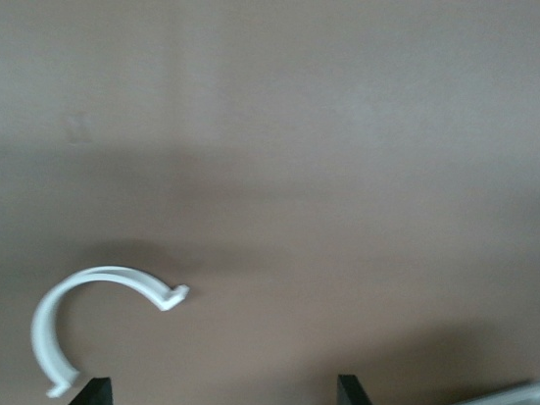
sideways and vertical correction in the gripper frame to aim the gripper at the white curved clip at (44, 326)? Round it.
It's 0.21 meters to the left and 0.05 meters down.
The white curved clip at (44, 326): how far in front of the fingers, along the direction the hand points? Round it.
Still 0.24 meters.
